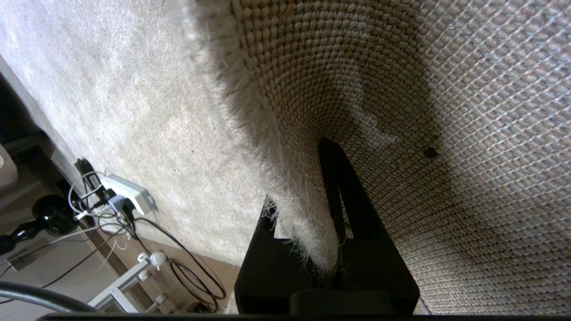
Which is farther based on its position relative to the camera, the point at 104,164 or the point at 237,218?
the point at 104,164

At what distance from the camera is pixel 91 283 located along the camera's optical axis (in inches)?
66.02

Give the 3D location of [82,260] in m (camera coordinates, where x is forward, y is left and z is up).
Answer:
(1.666, 1.178, -0.545)

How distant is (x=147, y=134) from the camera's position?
469mm

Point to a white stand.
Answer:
(130, 285)

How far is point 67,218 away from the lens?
142.6cm

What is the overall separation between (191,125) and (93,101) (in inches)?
12.10

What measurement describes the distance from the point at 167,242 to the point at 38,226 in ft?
3.449

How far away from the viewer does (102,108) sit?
53.2 centimetres

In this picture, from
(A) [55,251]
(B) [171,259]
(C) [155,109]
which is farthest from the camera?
(A) [55,251]

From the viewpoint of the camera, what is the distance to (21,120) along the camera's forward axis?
46.88 inches

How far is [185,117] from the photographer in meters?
0.366

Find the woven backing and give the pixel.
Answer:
[446, 133]

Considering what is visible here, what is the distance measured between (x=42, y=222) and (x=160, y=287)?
2.168 feet

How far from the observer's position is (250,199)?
384mm

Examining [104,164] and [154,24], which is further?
[104,164]

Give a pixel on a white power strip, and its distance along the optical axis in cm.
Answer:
(127,194), 64.3 cm

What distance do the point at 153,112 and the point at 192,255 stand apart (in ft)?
1.422

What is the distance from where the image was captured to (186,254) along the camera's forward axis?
2.500 ft

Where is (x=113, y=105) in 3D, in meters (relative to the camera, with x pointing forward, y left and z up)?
(0.492, 0.296, 0.104)
